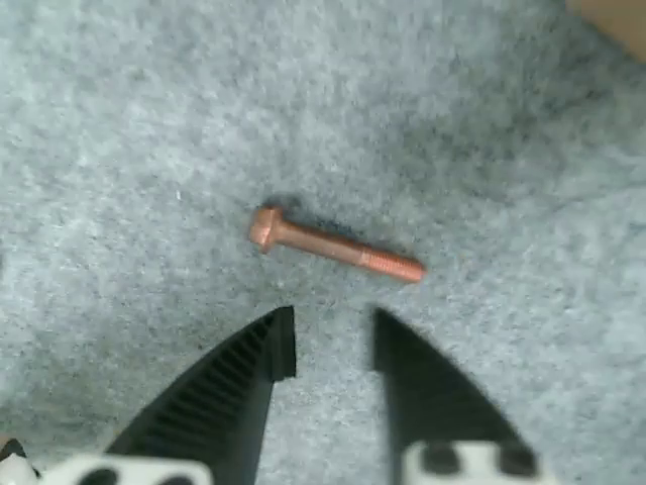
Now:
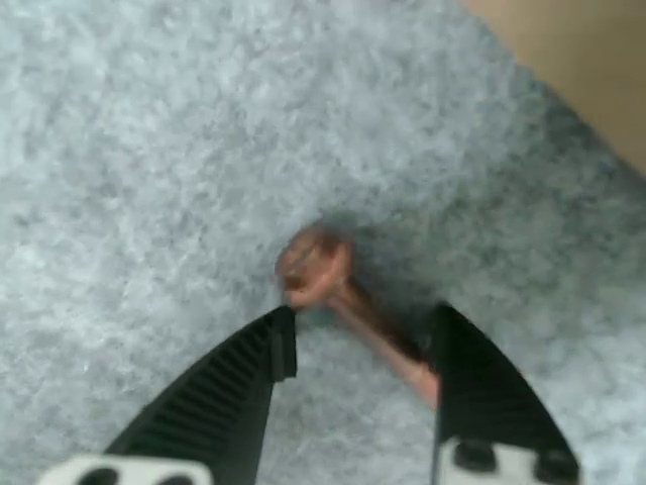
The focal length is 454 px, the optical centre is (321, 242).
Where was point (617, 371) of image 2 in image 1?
[564, 150]
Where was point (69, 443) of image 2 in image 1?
[168, 273]
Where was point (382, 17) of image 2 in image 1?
out of view
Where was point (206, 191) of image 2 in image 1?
[254, 39]
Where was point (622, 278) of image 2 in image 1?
[550, 69]
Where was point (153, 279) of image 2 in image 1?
[223, 116]
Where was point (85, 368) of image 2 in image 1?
[178, 200]
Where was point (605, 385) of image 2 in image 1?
[557, 164]
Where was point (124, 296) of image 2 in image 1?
[204, 133]
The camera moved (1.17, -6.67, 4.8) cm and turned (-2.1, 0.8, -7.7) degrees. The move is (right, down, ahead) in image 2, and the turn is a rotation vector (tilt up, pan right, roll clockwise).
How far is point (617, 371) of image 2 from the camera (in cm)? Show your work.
In image 1: (564, 150)
Lens distortion: small
Without the rotation = (564, 150) rotated by (2.1, -0.8, 7.7) degrees = (569, 166)
Parallax in y = 166 - 371 = -205 px
Pixels from centre = 166 - 242 = -76 px
Depth = (focal length * move down - pixels from centre * move ahead) / parallax = (454 * (-6.67) - (-76) * 4.8) / (-205) = (-3028.18 - (-364.8)) / (-205) = -2663.38 / (-205) = 13.0 cm
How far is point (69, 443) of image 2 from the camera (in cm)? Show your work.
In image 1: (168, 273)
Lens distortion: small
Without the rotation = (168, 273) rotated by (2.1, -0.8, 7.7) degrees = (159, 235)
Parallax in y = 235 - 443 = -208 px
Pixels from centre = 235 - 242 = -7 px
Depth = (focal length * move down - pixels from centre * move ahead) / parallax = (454 * (-6.67) - (-7) * 4.8) / (-208) = (-3028.18 - (-33.6)) / (-208) = -2994.58 / (-208) = 14.4 cm
